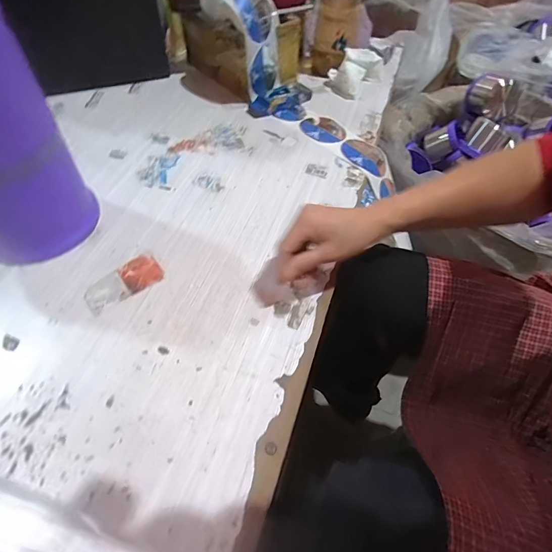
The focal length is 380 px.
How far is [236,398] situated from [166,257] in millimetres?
222

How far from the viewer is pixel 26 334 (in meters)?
0.44

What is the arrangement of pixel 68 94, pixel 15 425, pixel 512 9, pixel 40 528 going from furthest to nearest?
pixel 512 9 > pixel 68 94 > pixel 15 425 > pixel 40 528

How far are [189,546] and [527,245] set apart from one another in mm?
700

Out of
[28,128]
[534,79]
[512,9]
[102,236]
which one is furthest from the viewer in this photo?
[512,9]

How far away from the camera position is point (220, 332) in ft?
1.48

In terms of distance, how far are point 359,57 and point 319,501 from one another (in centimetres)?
78.8

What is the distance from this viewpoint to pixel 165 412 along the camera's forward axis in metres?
0.40

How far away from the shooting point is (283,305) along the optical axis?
47.3 centimetres

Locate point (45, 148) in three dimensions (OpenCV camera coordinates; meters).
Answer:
(-0.285, -0.157, 0.466)

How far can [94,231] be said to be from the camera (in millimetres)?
548

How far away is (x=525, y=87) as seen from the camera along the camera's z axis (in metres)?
1.02

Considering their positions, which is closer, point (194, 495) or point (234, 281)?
point (194, 495)

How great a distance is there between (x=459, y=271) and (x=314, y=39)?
684mm

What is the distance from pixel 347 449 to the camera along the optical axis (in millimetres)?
997

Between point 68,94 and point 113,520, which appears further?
point 68,94

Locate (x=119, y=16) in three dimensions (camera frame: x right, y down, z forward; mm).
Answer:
(-289, -479, 696)

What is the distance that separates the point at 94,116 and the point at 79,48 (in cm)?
12.9

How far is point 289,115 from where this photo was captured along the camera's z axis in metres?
0.72

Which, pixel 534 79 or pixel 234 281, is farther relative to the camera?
pixel 534 79

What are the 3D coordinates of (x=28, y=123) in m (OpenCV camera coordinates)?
(-0.283, -0.174, 0.431)

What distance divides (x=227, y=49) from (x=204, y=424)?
2.206 ft

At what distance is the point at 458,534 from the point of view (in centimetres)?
30.7
